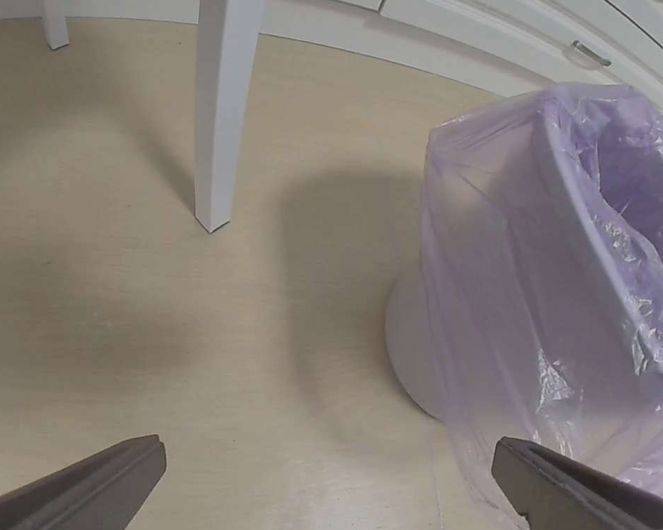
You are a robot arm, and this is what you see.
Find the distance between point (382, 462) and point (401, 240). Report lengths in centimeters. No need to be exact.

23 cm

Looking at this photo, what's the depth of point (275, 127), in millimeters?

422 mm

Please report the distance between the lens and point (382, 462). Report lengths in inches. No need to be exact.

12 in

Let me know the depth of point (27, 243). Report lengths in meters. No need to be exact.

0.27 m

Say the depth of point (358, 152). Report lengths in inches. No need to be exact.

17 in

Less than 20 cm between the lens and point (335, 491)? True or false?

false

